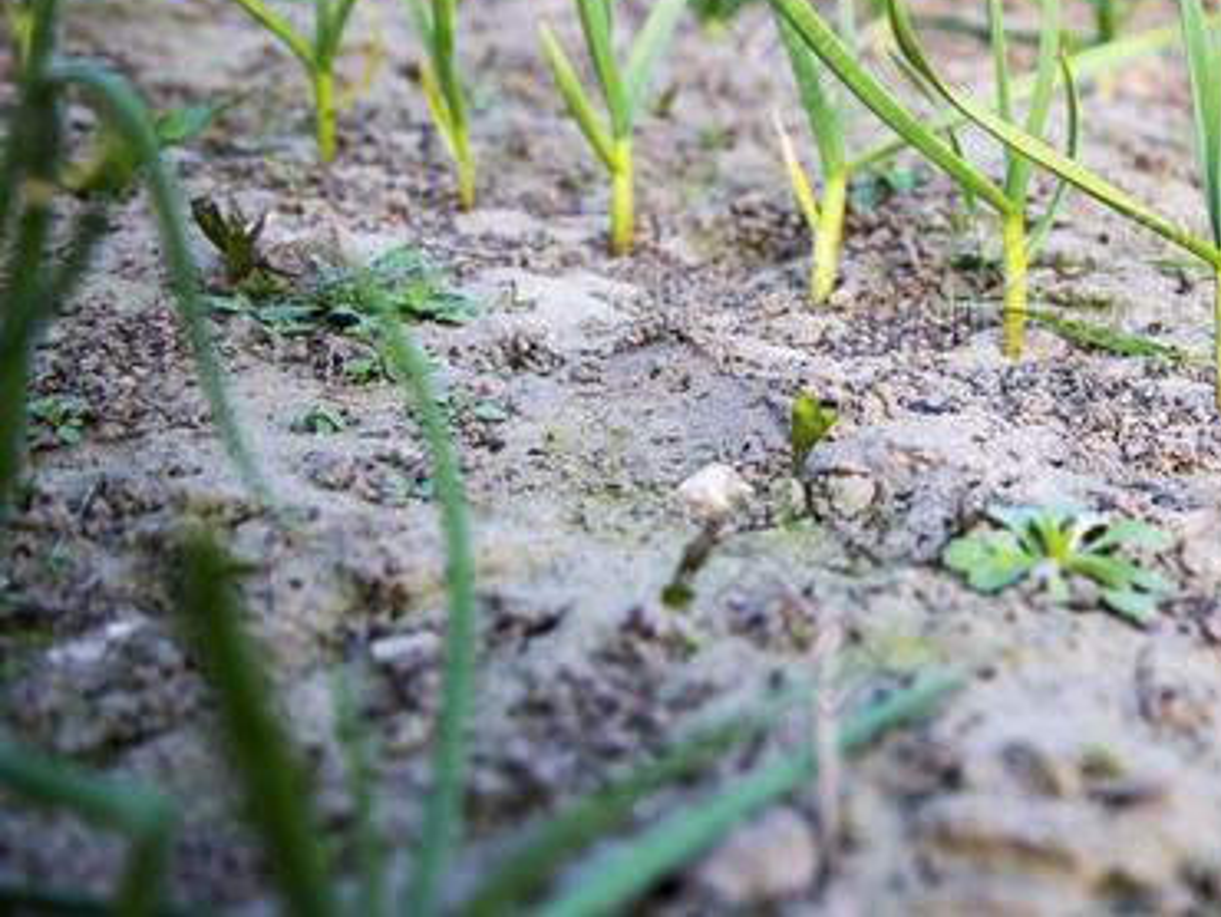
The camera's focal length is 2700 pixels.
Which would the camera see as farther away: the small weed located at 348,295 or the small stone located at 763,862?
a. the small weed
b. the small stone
a. the small weed
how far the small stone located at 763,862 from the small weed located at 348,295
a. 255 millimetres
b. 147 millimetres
a. 255 millimetres
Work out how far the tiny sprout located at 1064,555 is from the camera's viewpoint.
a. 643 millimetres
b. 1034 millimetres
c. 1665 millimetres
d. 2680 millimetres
a. 643 millimetres
